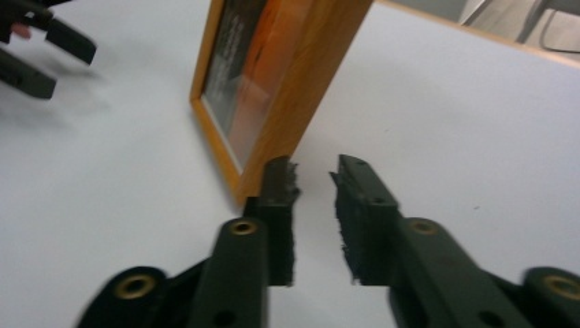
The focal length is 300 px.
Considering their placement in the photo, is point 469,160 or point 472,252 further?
point 469,160

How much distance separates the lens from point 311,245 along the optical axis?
180 mm

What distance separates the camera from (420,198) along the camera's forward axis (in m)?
0.200

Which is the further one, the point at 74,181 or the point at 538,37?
the point at 538,37

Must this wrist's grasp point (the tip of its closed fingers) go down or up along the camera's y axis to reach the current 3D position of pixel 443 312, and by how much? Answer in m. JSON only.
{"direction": "down", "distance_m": 0.018}

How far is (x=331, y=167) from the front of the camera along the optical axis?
219mm

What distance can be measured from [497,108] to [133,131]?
31.2 cm

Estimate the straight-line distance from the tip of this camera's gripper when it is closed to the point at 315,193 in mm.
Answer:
93

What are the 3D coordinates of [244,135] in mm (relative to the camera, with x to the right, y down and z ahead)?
(-28, -17, 186)

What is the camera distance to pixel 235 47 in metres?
0.195

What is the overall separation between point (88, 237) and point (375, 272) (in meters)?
0.184

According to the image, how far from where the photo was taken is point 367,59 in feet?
1.017

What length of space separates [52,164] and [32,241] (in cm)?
6.3

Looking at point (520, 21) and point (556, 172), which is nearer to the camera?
point (556, 172)

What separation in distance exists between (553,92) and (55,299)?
16.31 inches

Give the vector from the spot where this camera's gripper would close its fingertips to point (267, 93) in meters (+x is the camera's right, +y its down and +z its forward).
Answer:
(-0.021, -0.045, 0.051)

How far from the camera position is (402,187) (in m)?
0.206

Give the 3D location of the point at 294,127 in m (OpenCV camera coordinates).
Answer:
(0.003, -0.019, 0.156)

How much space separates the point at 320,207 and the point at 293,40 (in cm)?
10.5

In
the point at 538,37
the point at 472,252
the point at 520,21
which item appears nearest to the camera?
the point at 472,252

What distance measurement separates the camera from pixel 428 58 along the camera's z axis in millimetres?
312

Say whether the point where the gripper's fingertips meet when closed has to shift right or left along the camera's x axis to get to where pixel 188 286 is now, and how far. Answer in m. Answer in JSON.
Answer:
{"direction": "left", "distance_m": 0.031}

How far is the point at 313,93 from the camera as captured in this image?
14.5cm

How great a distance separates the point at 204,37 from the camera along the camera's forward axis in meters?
0.226

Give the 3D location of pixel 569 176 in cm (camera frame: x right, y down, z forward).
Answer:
(20.0, 1.0, 21.1)

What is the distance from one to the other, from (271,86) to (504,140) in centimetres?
19.6

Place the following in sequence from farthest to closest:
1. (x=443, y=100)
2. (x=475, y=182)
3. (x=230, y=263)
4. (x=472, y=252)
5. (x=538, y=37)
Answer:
(x=538, y=37) > (x=443, y=100) > (x=475, y=182) > (x=472, y=252) > (x=230, y=263)
